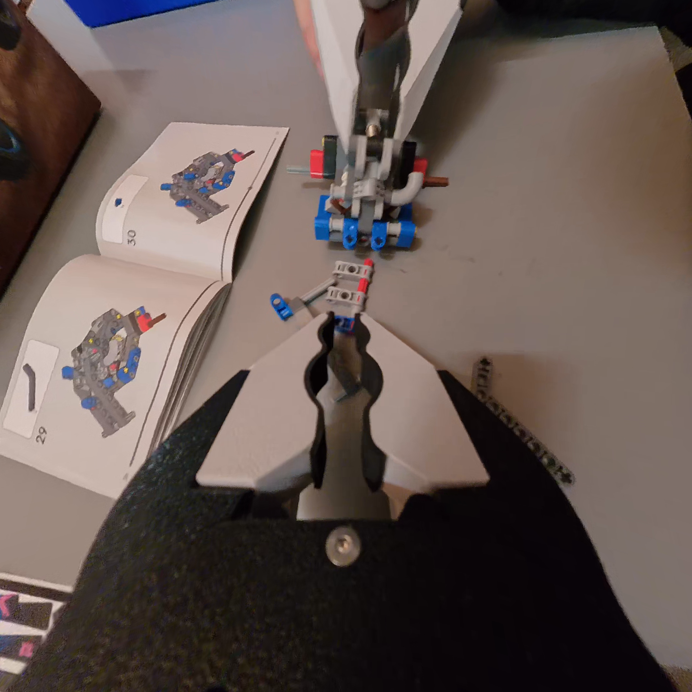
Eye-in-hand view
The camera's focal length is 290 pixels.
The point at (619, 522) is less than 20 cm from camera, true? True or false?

true

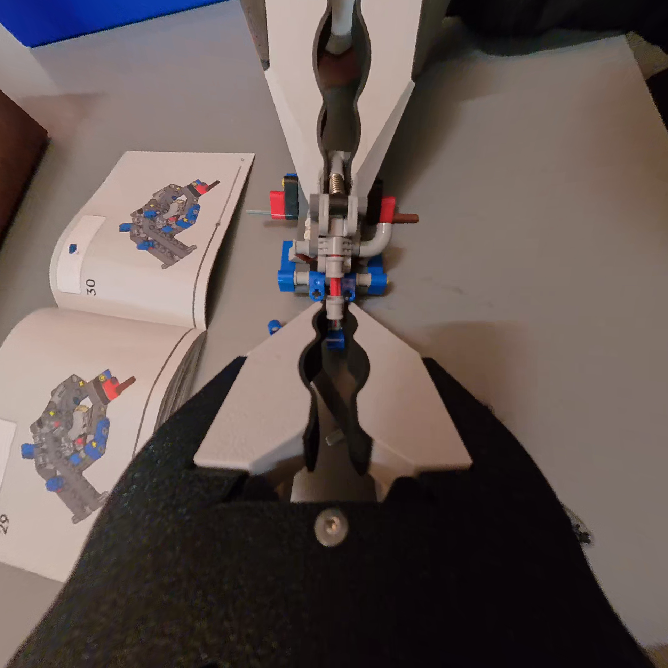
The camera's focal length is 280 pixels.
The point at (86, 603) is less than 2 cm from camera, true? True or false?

false

